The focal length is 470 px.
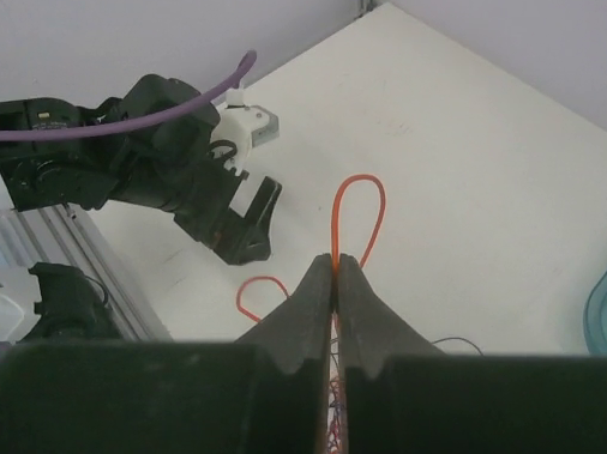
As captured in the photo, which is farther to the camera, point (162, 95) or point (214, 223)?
point (214, 223)

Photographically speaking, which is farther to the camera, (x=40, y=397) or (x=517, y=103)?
(x=517, y=103)

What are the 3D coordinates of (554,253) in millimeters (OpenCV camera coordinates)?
(344, 36, 617)

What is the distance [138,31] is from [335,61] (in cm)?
34.4

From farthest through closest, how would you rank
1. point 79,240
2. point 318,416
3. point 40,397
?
point 79,240, point 318,416, point 40,397

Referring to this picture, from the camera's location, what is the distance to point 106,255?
0.71 m

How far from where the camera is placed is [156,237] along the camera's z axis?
711mm

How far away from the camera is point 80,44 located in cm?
69.5

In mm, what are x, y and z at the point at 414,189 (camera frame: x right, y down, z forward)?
(169, -56, 699)

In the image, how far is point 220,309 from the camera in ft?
2.09

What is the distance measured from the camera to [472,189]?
686 millimetres

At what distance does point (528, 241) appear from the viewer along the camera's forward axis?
632 mm

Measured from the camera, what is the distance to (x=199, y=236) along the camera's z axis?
501mm

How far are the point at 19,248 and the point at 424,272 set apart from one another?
604mm

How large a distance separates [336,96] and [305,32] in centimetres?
21.2

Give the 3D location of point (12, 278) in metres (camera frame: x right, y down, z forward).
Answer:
(-0.294, 0.052, 0.493)

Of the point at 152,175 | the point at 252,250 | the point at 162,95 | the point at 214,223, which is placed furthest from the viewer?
the point at 252,250

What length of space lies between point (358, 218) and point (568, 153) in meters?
0.35

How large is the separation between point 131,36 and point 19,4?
153mm

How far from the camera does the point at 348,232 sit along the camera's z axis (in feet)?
2.21

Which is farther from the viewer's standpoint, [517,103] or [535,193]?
[517,103]

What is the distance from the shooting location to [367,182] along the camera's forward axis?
28.17 inches

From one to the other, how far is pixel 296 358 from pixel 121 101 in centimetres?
37.8
